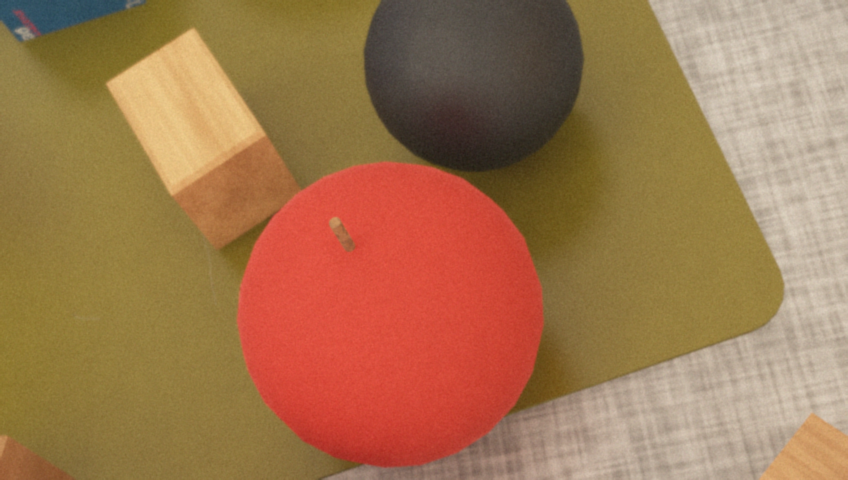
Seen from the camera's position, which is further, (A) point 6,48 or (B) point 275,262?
(A) point 6,48

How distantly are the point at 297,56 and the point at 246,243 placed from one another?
0.213ft

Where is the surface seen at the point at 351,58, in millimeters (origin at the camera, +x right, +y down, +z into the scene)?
(-22, -54, 356)

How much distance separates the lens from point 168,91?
322 mm

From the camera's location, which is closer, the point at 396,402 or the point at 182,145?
the point at 396,402

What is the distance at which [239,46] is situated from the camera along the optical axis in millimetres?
369

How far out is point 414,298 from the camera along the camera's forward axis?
0.240 metres

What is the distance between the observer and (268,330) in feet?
0.819

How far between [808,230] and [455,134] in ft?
0.298

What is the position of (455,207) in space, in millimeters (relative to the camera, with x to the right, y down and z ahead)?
(7, -7, 253)

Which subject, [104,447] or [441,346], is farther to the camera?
[104,447]

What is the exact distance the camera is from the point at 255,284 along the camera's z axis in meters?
0.255

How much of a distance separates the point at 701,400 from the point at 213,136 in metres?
0.140

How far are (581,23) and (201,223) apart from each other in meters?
0.122

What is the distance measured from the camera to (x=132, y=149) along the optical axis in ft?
1.179

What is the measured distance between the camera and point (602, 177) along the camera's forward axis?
0.314 m

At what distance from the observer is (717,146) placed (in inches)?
12.20

